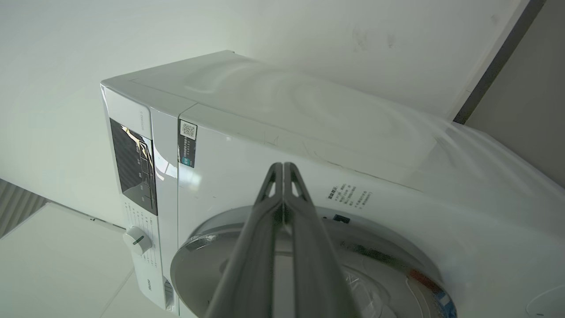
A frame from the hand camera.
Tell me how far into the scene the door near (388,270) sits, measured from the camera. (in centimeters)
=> 25 cm
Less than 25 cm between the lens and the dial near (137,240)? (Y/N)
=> N
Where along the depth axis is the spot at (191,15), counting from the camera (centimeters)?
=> 77 cm
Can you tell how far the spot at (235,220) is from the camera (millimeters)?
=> 316 mm
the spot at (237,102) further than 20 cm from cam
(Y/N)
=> Y
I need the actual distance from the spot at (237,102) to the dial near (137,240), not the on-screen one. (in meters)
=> 0.33 m
